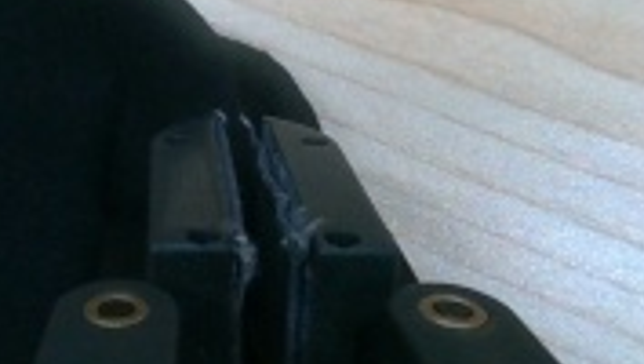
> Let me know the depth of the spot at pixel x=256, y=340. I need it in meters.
Roughly 0.091 m from the viewpoint.
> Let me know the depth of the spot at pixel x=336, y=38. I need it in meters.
Roughly 0.142 m from the viewpoint.
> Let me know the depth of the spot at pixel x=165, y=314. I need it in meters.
Roughly 0.070 m from the viewpoint.
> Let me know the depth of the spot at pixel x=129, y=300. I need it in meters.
Roughly 0.071 m from the viewpoint.
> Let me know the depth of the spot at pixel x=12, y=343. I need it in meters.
Roughly 0.097 m from the viewpoint.
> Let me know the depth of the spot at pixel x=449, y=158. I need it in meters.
Roughly 0.136 m from the viewpoint.
